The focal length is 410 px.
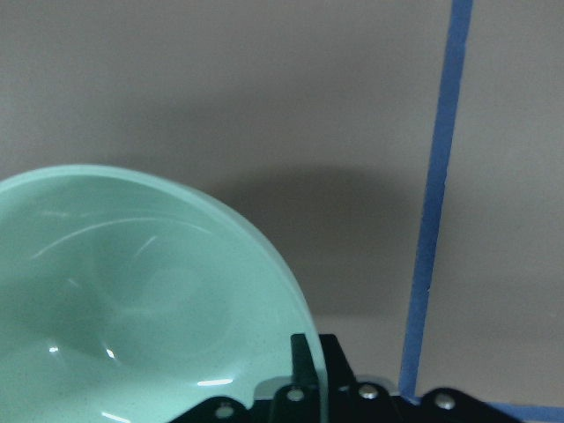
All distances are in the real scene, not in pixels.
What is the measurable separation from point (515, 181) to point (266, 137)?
0.133 meters

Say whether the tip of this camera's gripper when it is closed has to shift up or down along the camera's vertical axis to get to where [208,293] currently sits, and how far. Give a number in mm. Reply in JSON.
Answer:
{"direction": "up", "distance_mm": 20}

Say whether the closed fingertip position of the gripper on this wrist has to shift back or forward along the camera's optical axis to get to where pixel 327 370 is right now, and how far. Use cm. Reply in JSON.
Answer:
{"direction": "back", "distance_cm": 3.1}

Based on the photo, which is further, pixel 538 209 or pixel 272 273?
pixel 538 209

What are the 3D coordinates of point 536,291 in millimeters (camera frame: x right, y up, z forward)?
(138, -43, 223)

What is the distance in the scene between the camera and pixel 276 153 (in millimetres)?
216

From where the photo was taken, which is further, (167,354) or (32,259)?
(167,354)

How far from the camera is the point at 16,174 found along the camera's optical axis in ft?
0.734

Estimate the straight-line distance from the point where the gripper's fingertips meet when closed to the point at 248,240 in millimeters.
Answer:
58

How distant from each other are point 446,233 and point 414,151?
48 millimetres

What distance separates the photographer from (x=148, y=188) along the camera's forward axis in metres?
0.169

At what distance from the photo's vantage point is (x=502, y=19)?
0.200 m

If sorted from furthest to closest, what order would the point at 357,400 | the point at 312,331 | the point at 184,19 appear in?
the point at 184,19
the point at 312,331
the point at 357,400

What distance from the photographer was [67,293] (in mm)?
188

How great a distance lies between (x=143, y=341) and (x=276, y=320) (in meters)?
0.069

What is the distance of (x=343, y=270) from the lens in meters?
0.226

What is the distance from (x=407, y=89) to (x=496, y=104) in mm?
46

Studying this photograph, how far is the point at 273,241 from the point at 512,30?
0.160 m

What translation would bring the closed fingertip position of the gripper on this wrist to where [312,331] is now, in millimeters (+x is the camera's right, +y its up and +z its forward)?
(-2, 12, -4)

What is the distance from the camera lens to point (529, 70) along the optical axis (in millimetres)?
204

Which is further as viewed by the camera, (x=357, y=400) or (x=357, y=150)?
(x=357, y=150)

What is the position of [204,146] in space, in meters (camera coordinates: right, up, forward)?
(-0.042, 0.035, 0.218)

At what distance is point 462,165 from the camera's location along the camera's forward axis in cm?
21.3

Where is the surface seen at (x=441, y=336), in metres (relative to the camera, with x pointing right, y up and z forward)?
(0.088, -0.069, 0.229)

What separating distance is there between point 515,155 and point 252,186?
0.454ft

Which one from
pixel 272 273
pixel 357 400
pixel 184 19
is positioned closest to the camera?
pixel 357 400

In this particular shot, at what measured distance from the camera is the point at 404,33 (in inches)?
7.96
